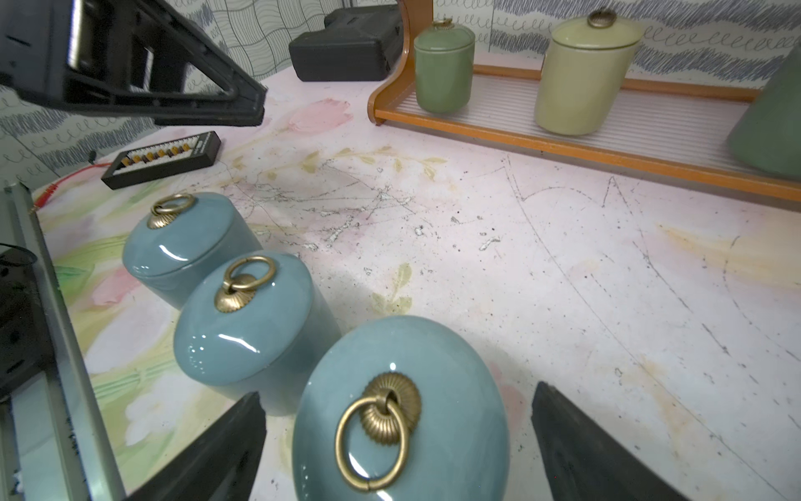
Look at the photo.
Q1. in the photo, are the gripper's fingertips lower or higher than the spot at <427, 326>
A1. In the photo, the gripper's fingertips appear lower than the spot at <427, 326>.

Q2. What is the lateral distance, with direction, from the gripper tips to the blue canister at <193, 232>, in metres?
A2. 0.137 metres to the left.

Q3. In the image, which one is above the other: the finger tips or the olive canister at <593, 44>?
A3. In the image, the olive canister at <593, 44> is above the finger tips.

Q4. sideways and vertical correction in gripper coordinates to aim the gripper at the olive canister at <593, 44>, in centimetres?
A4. The sideways and vertical offset from the gripper's axis to the olive canister at <593, 44> is 18.0 centimetres to the right and 12.7 centimetres up.

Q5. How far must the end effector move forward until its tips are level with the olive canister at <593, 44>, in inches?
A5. About 9.8 inches.

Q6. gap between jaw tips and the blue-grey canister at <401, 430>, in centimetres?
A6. 0.7 centimetres away.

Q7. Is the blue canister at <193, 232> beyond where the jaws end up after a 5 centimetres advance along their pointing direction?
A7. yes

